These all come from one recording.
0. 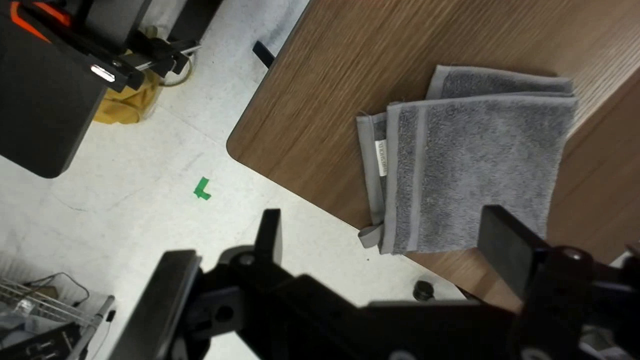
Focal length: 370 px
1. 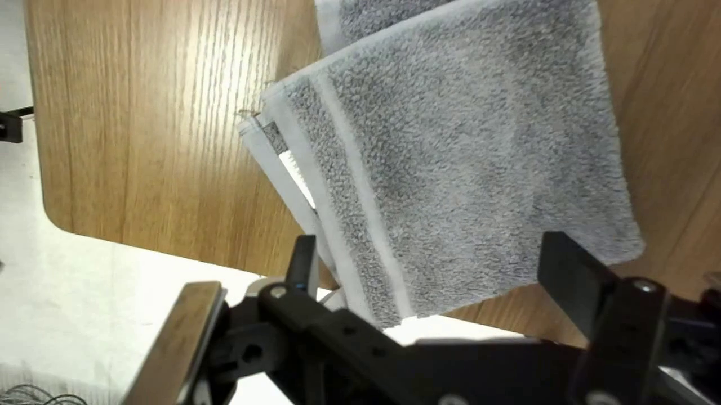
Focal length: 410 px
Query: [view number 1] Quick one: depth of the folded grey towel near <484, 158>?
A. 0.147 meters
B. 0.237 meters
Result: B. 0.237 meters
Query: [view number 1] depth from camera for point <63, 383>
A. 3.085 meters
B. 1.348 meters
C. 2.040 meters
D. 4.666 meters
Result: B. 1.348 meters
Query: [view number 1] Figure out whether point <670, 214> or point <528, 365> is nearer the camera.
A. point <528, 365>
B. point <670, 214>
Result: A. point <528, 365>
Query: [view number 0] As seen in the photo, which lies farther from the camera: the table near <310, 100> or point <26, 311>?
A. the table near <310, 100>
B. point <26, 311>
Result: B. point <26, 311>
